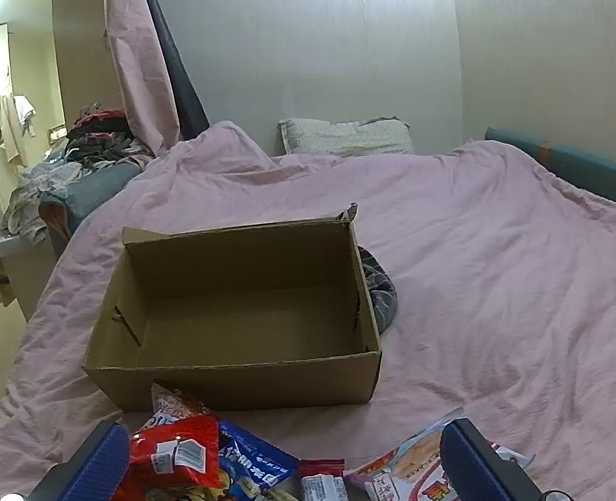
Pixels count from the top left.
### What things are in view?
A cardboard box, several snack-like packets, a pink bed cover, a pillow, a pile of clothes, a grey patterned cloth item and two dark gripper fingers.

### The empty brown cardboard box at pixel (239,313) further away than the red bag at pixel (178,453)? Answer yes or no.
yes

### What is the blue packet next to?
A red packet

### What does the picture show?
An open, empty box sits on a bed with a pink cover, with several colourful packets in front of it and a gripper's dark fingertips at the bottom edge.

